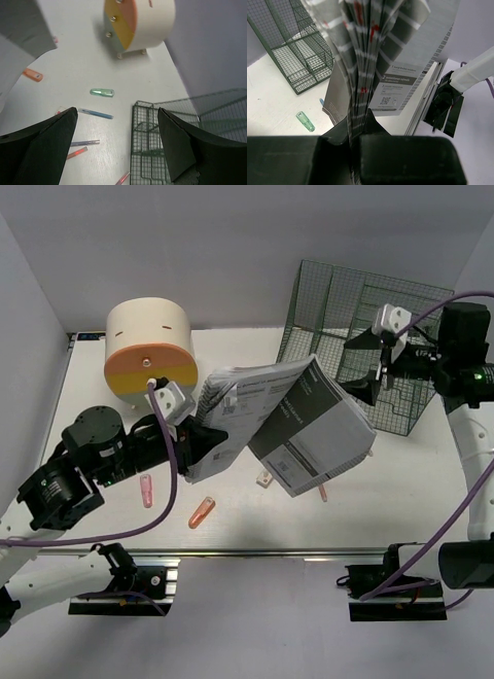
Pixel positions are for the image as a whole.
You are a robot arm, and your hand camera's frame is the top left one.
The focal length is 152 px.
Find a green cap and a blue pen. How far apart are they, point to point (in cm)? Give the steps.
Green cap: pixel (102, 92), depth ≈ 55.2 cm
Blue pen: pixel (95, 113), depth ≈ 51.3 cm
Offset across the image ≈ 7.4 cm
Depth offset = 55.2 − 51.3 = 3.9 cm
Distance = √(offset across the image² + depth offset²) = √(7.4² + 3.9²) = 8.4 cm
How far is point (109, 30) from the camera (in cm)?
60.7
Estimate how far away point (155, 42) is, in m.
0.585
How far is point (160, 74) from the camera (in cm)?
68.4
